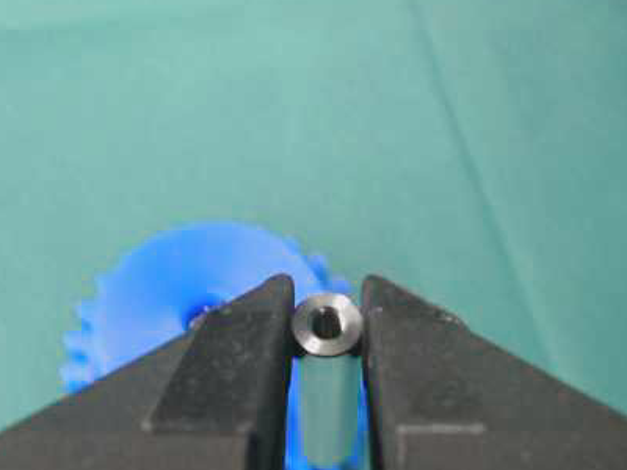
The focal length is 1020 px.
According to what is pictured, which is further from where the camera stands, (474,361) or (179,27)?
(179,27)

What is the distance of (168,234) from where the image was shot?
264 millimetres

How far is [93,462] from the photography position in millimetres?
88

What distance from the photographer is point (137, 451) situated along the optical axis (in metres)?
0.090

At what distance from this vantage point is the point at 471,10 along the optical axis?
37.7 cm

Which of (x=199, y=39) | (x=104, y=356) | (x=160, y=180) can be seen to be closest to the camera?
(x=104, y=356)

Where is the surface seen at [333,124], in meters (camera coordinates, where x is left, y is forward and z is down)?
(-0.007, 0.345, -0.037)

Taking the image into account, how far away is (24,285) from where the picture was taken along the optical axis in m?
0.309

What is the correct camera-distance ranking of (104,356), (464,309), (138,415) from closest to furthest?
(138,415) < (104,356) < (464,309)

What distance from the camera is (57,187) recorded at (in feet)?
1.086

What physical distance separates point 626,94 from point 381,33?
0.089 meters

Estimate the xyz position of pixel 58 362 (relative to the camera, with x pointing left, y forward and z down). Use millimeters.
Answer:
(73, 292, 37)

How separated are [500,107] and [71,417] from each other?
273 millimetres

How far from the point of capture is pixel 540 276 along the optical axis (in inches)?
12.06

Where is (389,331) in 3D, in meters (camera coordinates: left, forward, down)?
(-0.009, 0.124, 0.012)

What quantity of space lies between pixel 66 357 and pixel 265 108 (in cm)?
11.1

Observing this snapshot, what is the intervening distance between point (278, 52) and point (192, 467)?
0.291 meters

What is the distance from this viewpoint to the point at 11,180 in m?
0.333

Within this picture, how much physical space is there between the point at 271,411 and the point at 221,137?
0.228 m

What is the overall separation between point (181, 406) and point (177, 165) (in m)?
0.240

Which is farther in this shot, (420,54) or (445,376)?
(420,54)

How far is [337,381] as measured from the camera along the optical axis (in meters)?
0.143

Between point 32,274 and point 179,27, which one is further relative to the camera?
point 179,27
